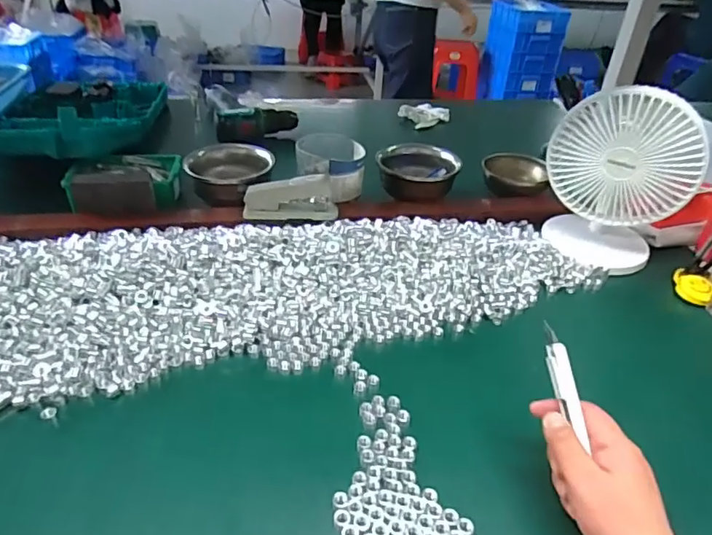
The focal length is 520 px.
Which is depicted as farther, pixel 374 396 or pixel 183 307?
pixel 183 307

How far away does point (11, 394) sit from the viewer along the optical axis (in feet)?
1.503

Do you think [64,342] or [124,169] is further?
[124,169]

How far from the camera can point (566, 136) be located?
632mm

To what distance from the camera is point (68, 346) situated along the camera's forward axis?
0.496m

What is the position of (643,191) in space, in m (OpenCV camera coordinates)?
(0.343, -0.091, 0.614)

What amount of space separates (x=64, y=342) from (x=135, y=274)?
0.094m

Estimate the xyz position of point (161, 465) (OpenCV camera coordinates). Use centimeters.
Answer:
(-15.6, 15.9, 41.4)

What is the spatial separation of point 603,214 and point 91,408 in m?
0.623

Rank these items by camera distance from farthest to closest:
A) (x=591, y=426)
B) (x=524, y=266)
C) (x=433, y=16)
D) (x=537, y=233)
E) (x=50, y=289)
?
(x=433, y=16) > (x=537, y=233) > (x=524, y=266) > (x=50, y=289) > (x=591, y=426)

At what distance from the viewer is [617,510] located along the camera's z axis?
0.330 meters

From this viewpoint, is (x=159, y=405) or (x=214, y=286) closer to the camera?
(x=159, y=405)

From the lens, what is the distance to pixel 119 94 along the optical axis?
1103 mm

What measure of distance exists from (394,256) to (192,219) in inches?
12.84

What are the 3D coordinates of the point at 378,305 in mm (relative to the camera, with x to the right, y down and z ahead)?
(26, 42, 574)

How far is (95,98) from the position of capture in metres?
1.019

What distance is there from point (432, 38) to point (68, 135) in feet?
5.590

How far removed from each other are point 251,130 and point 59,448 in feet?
2.267

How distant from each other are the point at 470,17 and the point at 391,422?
6.515ft

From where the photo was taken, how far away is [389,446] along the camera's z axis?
42.9cm

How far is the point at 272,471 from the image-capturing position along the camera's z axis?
41.2cm

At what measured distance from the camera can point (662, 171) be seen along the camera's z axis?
1.949 feet

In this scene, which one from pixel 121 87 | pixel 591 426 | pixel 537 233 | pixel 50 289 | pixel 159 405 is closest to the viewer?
pixel 591 426
